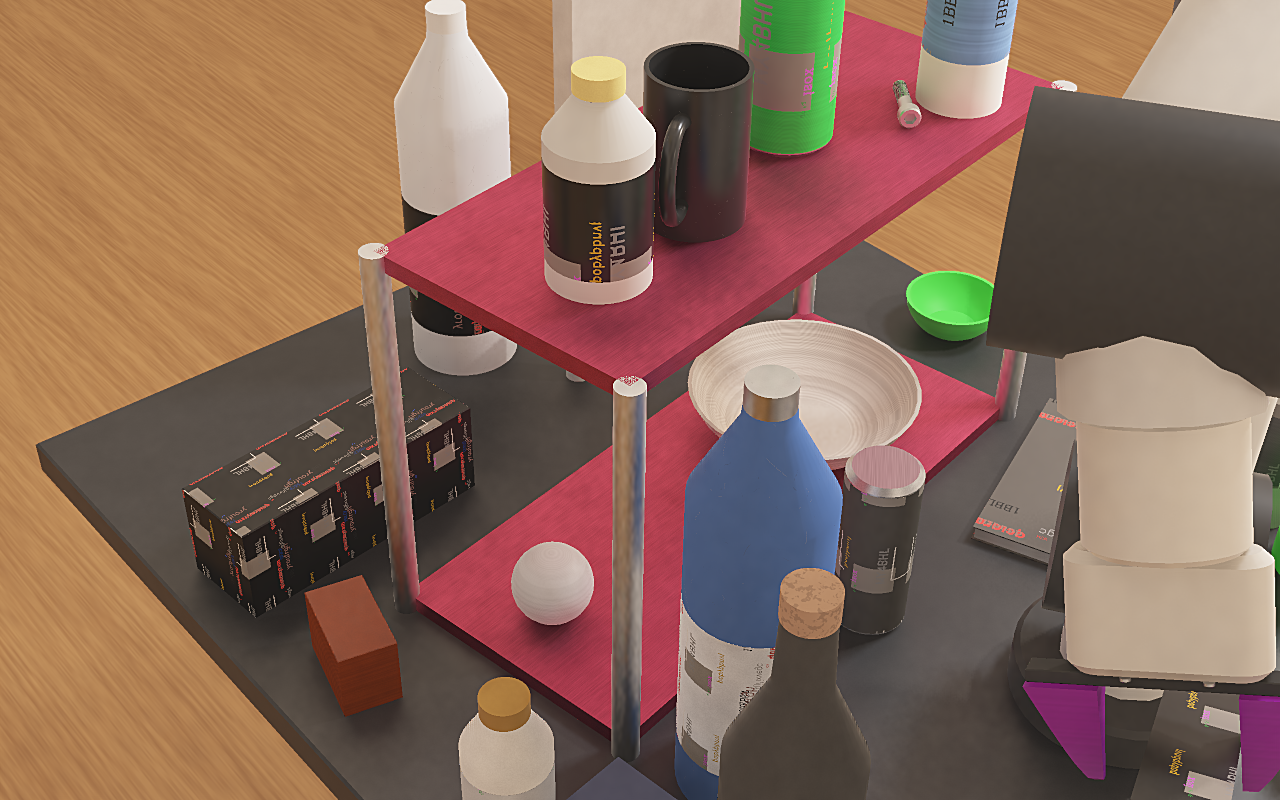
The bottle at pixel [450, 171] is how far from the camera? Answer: 4.3 feet.
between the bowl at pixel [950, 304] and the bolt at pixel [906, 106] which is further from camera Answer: The bowl.
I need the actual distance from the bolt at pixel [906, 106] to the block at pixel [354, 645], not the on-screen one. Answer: 1.7 feet.
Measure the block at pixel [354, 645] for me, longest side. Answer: 0.3 feet.
